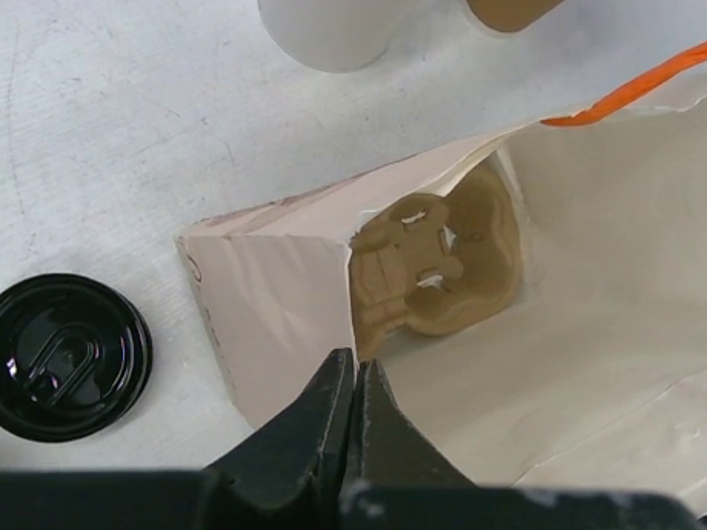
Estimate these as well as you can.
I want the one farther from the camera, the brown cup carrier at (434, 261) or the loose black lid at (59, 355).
the brown cup carrier

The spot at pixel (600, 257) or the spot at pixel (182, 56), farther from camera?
the spot at pixel (182, 56)

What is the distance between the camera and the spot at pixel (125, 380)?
33.8 cm

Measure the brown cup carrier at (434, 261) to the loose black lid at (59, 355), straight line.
23.1 cm

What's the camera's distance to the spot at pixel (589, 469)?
24.5 cm

